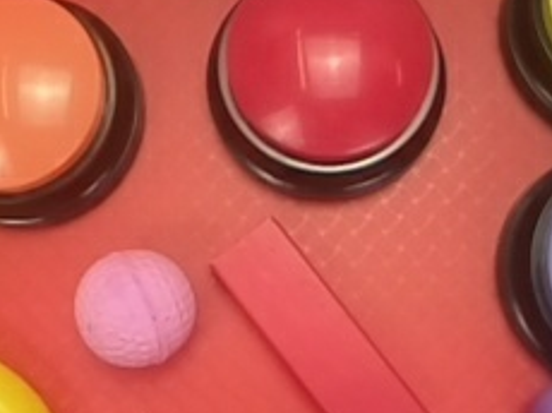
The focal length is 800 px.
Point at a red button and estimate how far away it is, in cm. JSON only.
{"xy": [327, 58], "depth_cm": 25.9}
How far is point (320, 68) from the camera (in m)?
0.26
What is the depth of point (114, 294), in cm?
25.8
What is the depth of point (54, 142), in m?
0.26
